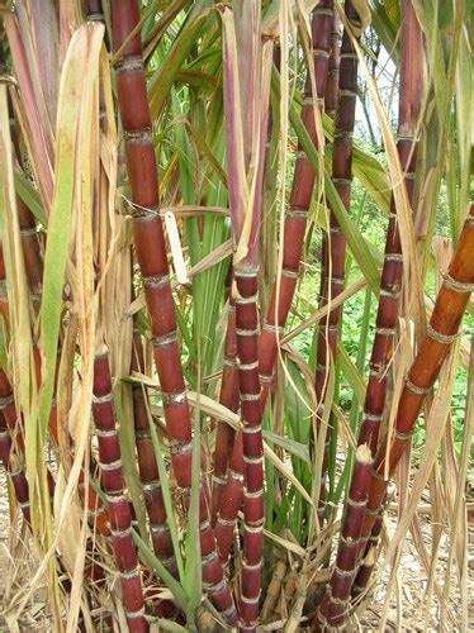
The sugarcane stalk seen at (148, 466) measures 0.03 m across.
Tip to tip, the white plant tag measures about 0.10 m.
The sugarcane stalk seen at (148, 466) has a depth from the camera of 2.02 m.
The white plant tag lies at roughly 1.66 m from the camera.
